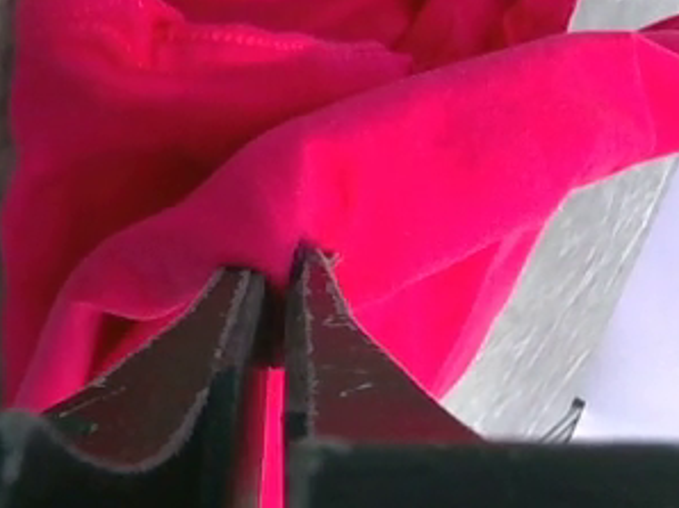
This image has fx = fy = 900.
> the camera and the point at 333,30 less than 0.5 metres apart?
yes
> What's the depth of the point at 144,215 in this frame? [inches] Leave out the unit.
7.5
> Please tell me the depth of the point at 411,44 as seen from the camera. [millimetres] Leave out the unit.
269
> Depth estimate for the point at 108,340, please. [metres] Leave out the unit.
0.162
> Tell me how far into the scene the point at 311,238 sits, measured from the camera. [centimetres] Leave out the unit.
14.5
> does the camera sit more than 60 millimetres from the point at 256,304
yes
